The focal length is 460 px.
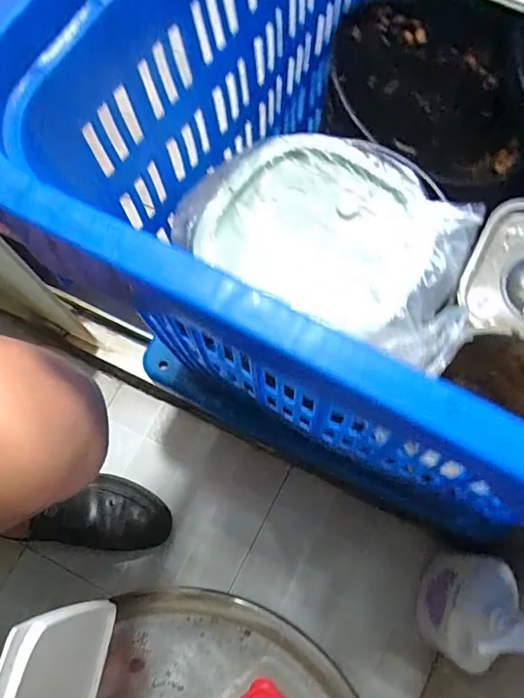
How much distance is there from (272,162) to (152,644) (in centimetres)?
50.5

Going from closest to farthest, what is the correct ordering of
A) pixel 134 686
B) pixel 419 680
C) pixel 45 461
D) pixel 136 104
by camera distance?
pixel 45 461 < pixel 136 104 < pixel 134 686 < pixel 419 680

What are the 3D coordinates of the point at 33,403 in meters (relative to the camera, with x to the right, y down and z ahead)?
(-0.127, 0.032, 0.256)

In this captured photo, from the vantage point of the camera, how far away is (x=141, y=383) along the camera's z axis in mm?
726

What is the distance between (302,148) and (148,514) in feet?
1.620

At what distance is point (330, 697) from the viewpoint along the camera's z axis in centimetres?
44.3

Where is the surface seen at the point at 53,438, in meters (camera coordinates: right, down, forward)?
(-0.119, 0.052, 0.259)

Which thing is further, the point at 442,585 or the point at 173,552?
the point at 173,552

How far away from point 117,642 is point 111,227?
1.566 feet

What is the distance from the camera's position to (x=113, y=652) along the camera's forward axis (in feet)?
1.546

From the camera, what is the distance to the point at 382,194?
403 millimetres

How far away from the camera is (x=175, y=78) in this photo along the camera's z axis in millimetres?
356

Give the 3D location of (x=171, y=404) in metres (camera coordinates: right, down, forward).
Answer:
(-0.143, 0.093, 0.723)

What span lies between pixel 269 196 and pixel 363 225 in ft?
0.263

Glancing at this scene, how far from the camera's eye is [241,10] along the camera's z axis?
390 mm

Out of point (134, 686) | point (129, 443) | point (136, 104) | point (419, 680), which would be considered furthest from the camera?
point (129, 443)

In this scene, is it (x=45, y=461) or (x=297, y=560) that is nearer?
(x=45, y=461)

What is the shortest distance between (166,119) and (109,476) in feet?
1.629

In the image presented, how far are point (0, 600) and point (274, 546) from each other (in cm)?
40.0

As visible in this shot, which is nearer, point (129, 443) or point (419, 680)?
point (419, 680)

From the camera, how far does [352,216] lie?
1.319 ft

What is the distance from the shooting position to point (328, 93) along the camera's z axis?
0.518 metres

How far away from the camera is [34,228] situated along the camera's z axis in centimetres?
21.4
